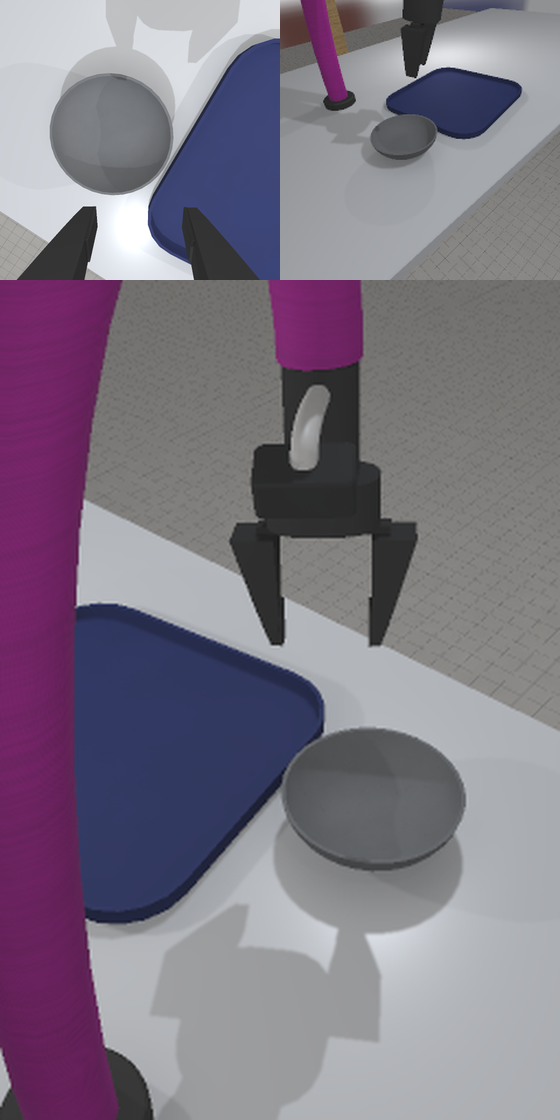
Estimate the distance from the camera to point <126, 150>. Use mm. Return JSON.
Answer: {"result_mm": 327}
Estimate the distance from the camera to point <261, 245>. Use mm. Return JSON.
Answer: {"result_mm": 348}
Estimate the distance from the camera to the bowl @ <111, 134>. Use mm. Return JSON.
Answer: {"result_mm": 323}
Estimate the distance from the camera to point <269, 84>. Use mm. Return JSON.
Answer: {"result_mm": 301}
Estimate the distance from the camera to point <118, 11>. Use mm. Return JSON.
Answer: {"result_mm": 295}
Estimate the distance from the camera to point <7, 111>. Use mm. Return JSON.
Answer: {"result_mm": 328}
